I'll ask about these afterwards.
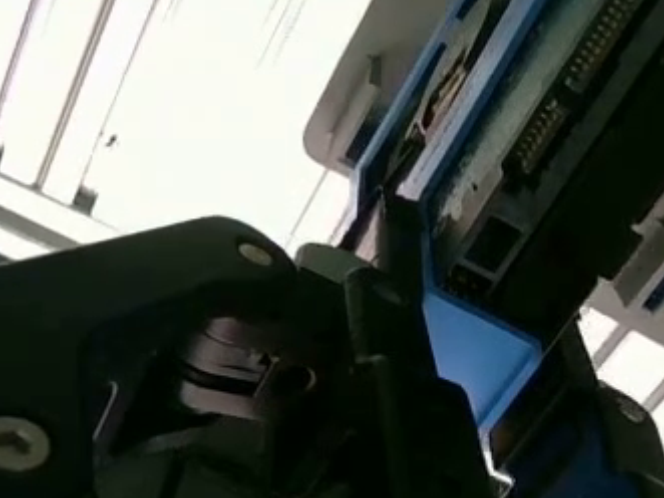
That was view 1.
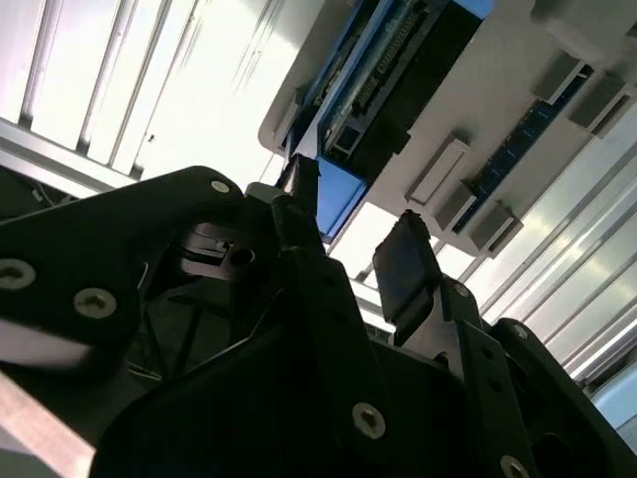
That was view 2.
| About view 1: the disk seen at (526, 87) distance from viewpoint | 12.7 centimetres. |
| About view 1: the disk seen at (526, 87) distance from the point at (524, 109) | 0.6 centimetres. |
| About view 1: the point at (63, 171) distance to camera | 34.7 centimetres. |
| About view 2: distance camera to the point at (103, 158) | 31.9 centimetres. |
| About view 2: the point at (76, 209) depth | 7.9 centimetres. |
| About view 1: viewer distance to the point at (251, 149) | 33.8 centimetres. |
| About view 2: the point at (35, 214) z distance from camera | 7.3 centimetres. |
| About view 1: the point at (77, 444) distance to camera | 6.9 centimetres. |
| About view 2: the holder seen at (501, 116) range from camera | 29.9 centimetres. |
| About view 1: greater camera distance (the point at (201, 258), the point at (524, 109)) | The point at (524, 109). |
